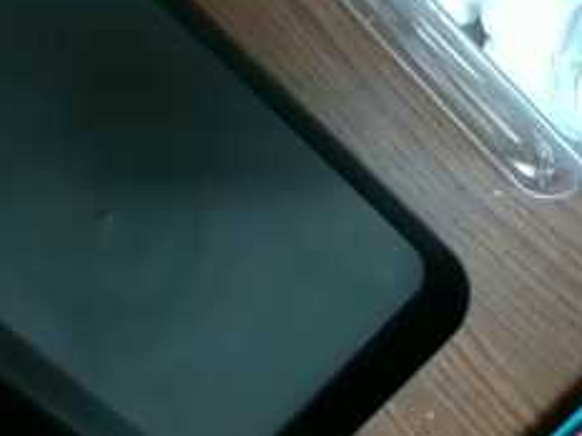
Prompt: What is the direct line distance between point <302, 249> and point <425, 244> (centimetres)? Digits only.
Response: 5.6

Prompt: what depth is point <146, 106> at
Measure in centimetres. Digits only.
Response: 34.8

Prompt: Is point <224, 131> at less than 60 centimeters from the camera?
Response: yes

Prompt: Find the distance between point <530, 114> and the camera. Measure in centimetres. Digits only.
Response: 34.9

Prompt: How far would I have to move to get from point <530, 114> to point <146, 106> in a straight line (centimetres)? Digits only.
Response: 16.3

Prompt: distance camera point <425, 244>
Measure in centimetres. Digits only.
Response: 36.6

